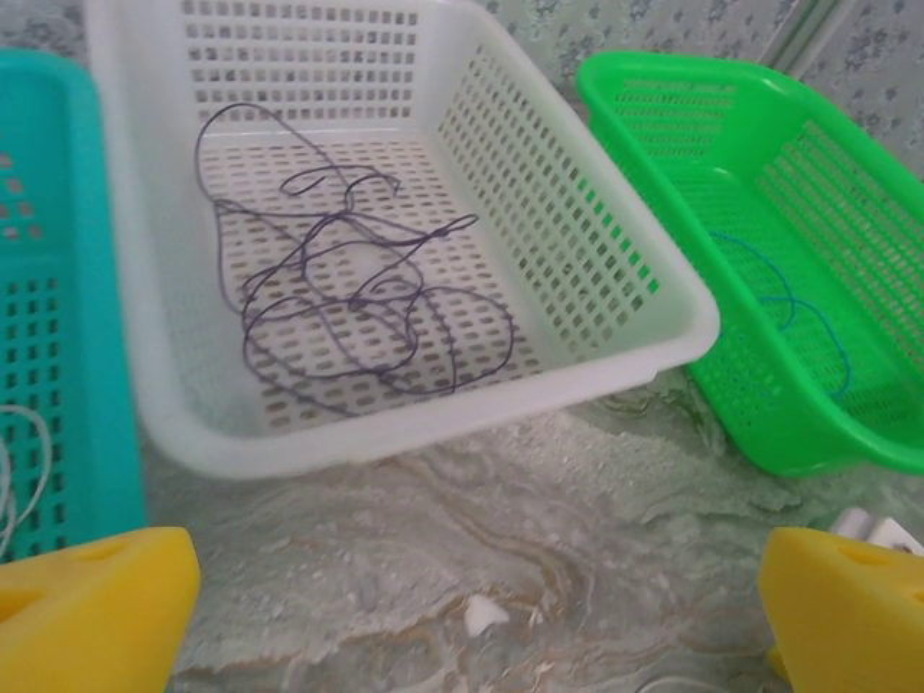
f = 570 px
The gripper must shift which way to line up with the white basket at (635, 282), left or right? -> Right.
Say how far the tool tip is from the small white chip. -> Roughly 0.206 m.
What distance along the pointing axis separates the jaws from the white basket? -> Roughly 0.236 m.
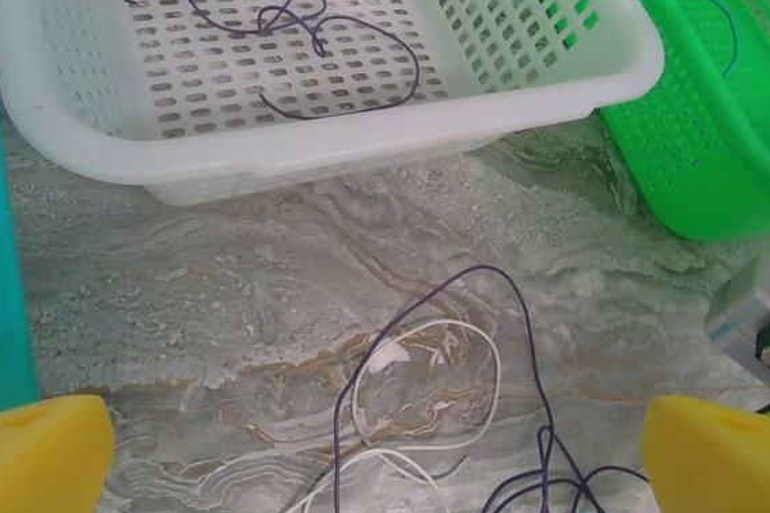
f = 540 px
The gripper must shift which way to line up with the green plastic basket at (728, 158), left or right? -> Right.
What distance along the pointing axis separates the jaws from the green plastic basket at (728, 158)? -> Roughly 0.186 m.
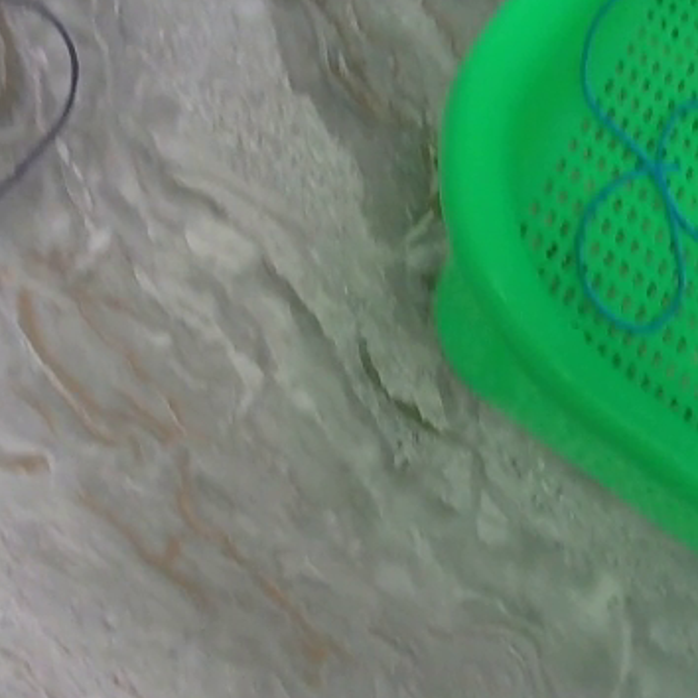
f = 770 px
The gripper must shift which way to line up with the green basket at (489, 215), left or right? -> Right.
What distance along the pointing axis separates the jaws from the green basket at (489, 215)? -> Roughly 0.090 m.
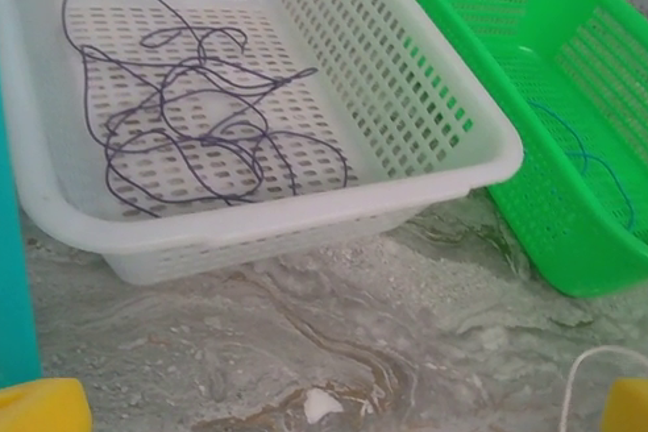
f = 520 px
The gripper must shift which way to line up with the white basket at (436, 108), left or right? -> Right.
What distance along the pointing axis separates the jaws from the white basket? -> Roughly 0.278 m.
